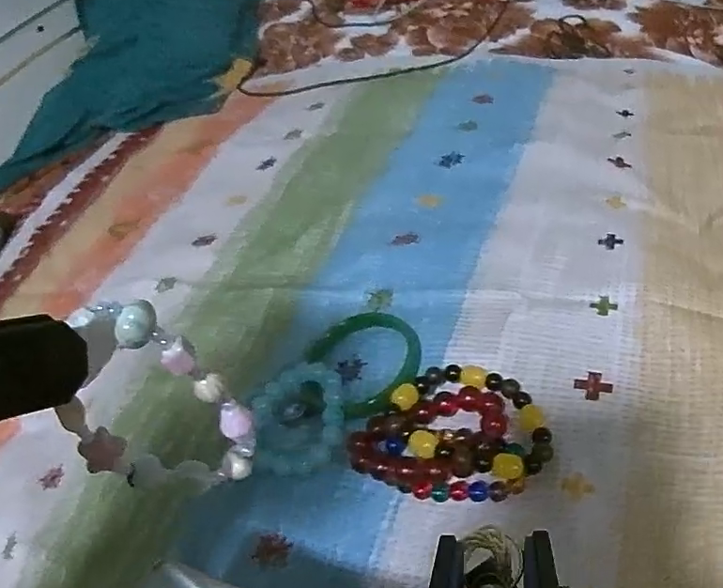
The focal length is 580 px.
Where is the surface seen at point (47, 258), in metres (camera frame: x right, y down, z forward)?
(-0.365, -0.058, 0.598)

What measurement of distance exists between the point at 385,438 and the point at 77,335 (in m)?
0.195

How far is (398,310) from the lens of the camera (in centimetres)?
36.3

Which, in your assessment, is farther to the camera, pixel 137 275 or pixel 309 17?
pixel 309 17

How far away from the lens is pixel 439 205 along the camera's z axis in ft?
1.435

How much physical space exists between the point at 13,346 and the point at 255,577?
0.643 feet

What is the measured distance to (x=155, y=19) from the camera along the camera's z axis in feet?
2.858

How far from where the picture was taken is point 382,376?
1.070 ft

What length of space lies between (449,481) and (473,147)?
0.322 meters

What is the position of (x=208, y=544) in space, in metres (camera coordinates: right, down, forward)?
(-0.085, 0.124, 0.276)

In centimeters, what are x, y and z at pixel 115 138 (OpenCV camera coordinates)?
(-39.1, -25.3, 82.6)

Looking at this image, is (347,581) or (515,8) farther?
(515,8)

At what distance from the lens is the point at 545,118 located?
0.506 metres

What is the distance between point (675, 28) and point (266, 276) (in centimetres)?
59.4

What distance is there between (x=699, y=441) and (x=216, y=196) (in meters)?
0.468

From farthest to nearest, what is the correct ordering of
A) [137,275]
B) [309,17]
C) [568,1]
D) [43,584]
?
[309,17]
[568,1]
[137,275]
[43,584]

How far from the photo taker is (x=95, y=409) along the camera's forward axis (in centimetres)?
37.5

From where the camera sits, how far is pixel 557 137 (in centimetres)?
47.4

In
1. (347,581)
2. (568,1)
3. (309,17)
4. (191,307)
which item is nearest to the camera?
(347,581)

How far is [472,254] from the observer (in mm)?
382

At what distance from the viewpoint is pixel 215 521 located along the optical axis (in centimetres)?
28.5

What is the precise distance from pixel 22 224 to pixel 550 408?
0.743 metres

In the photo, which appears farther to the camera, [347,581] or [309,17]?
[309,17]
